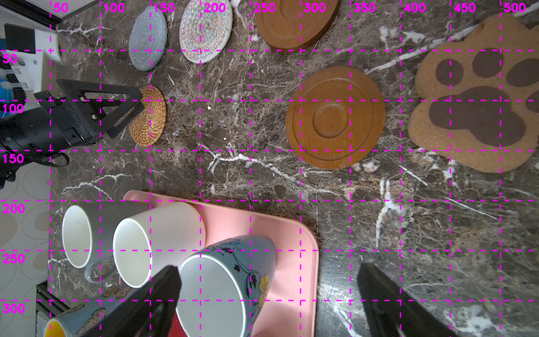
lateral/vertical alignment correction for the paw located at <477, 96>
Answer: 19.0 cm to the right, 6.5 cm up
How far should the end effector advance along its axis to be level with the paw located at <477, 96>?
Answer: 11.5 cm
